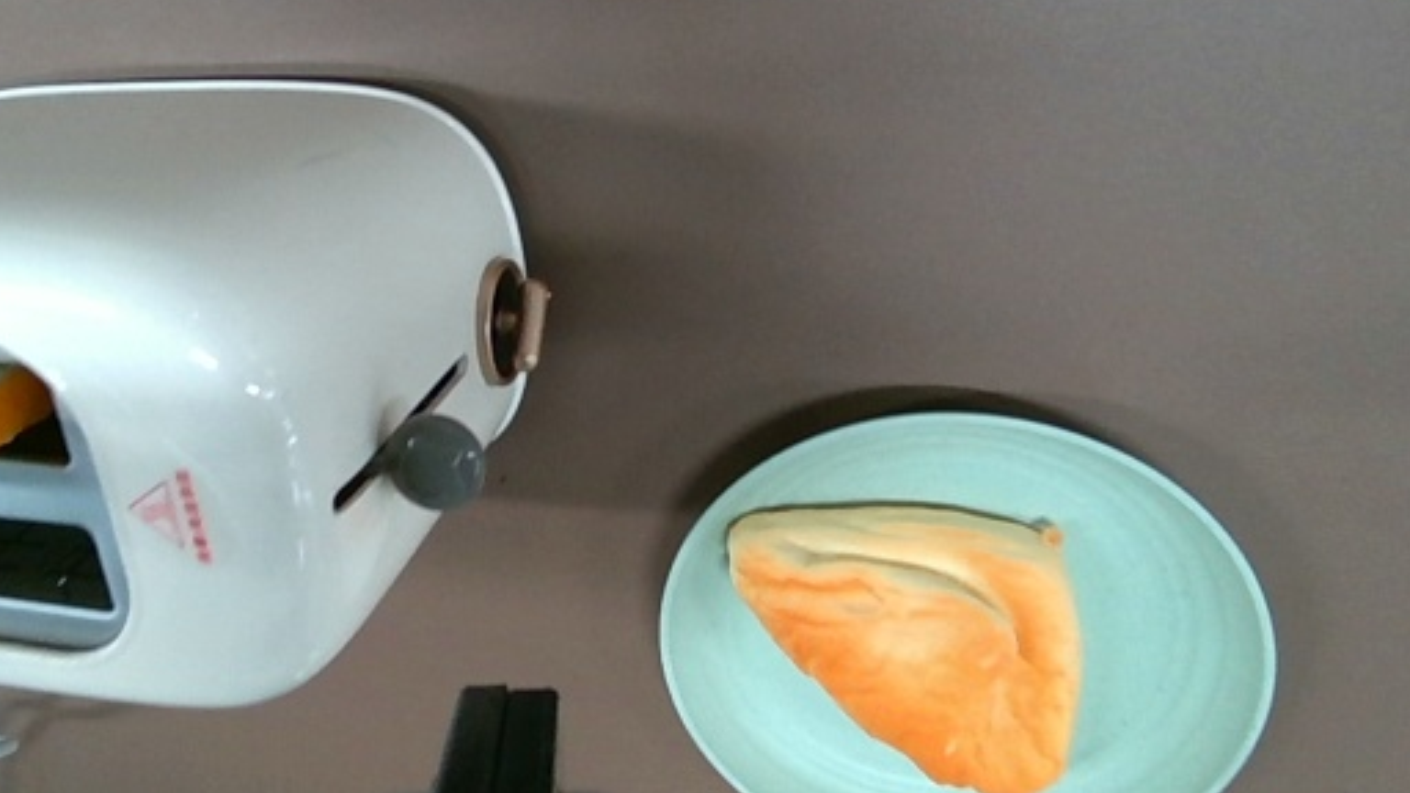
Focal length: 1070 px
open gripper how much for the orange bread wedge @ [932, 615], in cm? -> 9.6 cm
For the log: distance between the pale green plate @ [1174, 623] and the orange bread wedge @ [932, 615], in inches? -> 3.6 in
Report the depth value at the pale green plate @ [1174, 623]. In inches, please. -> 13.9 in
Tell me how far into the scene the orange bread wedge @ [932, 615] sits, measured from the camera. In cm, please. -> 33.3 cm
